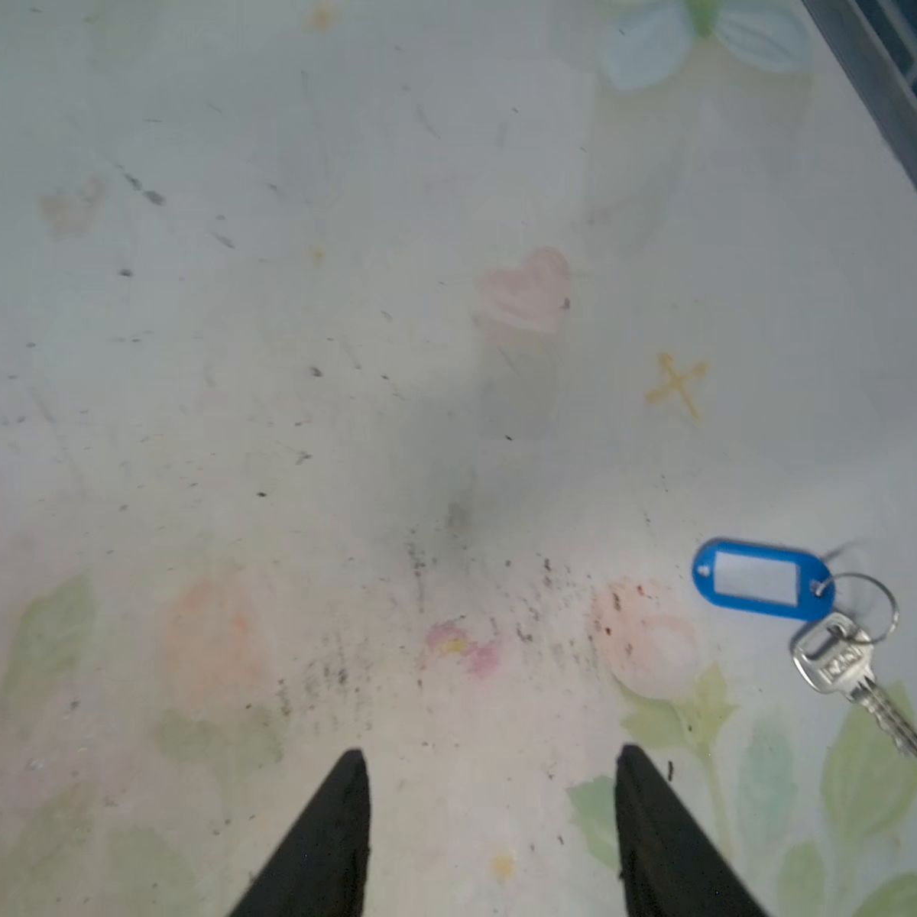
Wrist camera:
Q1. Judging by the picture, is the gripper right of the key or left of it?
A1. left

Q2. gripper close to the blue tag: should it move right or left to back off?
A2. left

